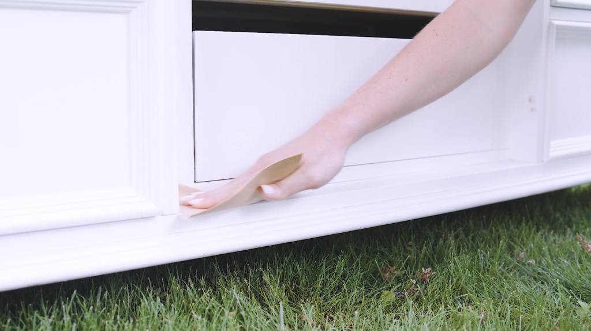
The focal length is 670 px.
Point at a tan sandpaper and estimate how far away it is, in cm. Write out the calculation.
Location: (246, 189)
Endpoints: (178, 213), (299, 166)
Size in the image = √((299 − 178)² + (213 − 166)²) = 130 px
Real size ≈ 12.3 cm
Depth = focal length × real size / size in the image = 670 × 12.3 / 130 = 63.4 cm
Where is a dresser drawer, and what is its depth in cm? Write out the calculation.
Location: (317, 83)
Endpoints: (196, 90), (506, 113)
Size in the image = √((506 − 196)² + (113 − 90)²) = 311 px
Real size ≈ 33.5 cm
Depth = focal length × real size / size in the image = 670 × 33.5 / 311 = 72.2 cm
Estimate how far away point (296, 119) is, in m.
0.720
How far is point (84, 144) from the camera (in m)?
0.584
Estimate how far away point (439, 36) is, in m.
0.725
